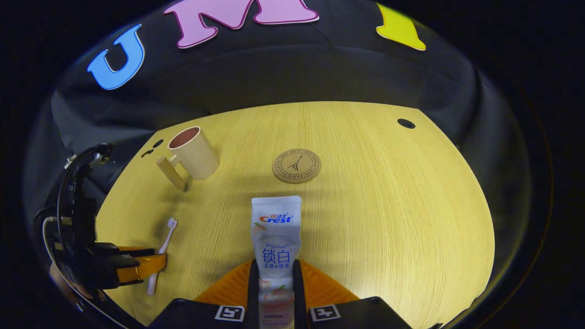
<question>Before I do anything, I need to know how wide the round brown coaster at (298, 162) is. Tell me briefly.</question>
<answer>The round brown coaster at (298, 162) measures 91 mm across.</answer>
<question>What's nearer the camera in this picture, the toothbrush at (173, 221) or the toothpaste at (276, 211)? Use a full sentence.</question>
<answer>Of the toothbrush at (173, 221) and the toothpaste at (276, 211), the lower depth value goes to the toothpaste.</answer>
